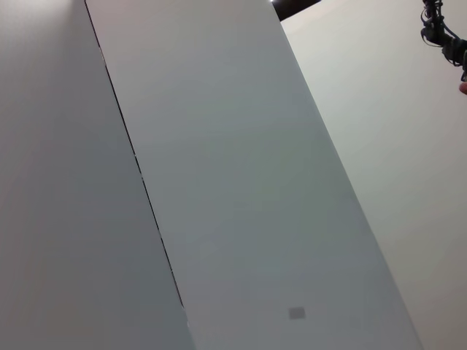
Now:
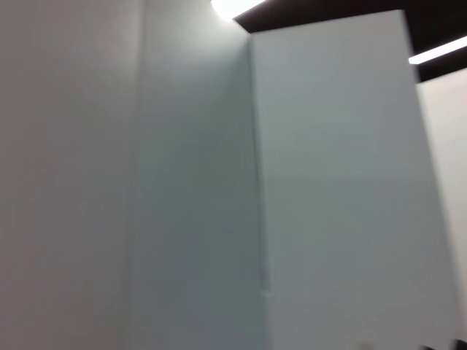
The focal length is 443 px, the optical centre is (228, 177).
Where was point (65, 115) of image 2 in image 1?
out of view
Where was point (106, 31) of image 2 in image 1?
out of view
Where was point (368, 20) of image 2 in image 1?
out of view
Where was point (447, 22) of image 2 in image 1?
out of view
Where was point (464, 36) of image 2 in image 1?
out of view
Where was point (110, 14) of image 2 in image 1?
out of view
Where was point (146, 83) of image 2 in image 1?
out of view
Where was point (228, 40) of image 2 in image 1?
out of view
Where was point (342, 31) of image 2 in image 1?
out of view
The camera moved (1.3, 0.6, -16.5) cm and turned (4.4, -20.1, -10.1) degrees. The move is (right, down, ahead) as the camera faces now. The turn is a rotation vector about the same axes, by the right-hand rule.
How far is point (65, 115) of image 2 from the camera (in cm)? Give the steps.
Same point in image 1: out of view, so can't triangulate
Depth ≈ 51.3 cm
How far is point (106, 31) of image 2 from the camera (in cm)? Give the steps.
Same point in image 1: out of view, so can't triangulate
Depth ≈ 58.7 cm
